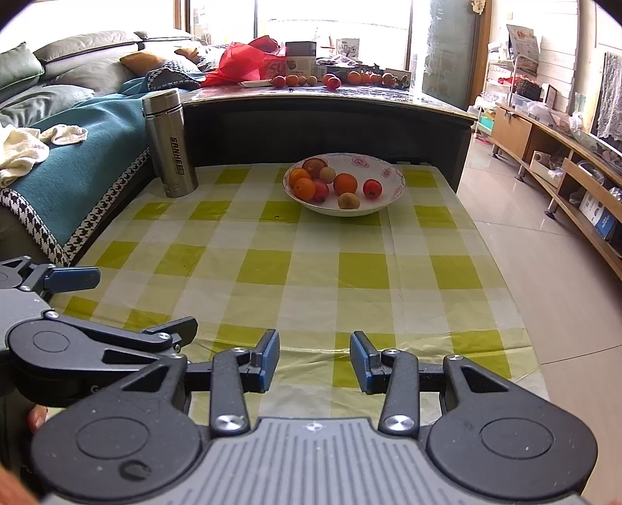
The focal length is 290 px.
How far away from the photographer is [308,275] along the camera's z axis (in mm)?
315

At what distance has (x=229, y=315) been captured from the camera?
0.276m

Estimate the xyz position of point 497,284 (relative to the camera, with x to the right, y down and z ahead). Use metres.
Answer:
(0.211, 0.017, 0.285)

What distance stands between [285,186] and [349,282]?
176mm

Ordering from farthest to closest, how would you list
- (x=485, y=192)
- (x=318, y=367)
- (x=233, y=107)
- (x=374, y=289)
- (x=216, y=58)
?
(x=216, y=58) > (x=485, y=192) > (x=233, y=107) > (x=374, y=289) > (x=318, y=367)

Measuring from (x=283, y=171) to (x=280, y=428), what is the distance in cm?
48.7

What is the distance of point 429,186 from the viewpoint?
1.450 feet

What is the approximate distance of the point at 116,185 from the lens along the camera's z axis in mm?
411

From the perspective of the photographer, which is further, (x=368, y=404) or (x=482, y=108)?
(x=482, y=108)

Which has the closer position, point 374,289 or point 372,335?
point 372,335

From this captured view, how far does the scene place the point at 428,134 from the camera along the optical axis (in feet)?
1.516

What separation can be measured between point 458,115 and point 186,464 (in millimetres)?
565

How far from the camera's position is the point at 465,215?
15.18 inches

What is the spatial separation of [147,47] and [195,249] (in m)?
1.865

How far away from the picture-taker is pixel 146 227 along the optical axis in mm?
383

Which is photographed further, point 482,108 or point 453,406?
point 482,108

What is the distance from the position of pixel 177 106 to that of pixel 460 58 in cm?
294.9

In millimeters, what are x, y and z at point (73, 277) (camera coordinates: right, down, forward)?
(-183, 6, 164)

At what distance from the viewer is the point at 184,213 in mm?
410

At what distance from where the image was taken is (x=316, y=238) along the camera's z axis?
361 millimetres

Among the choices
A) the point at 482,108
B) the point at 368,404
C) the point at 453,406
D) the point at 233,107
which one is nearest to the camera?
the point at 453,406

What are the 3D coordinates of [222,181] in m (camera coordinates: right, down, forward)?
(-0.163, -0.155, 0.480)
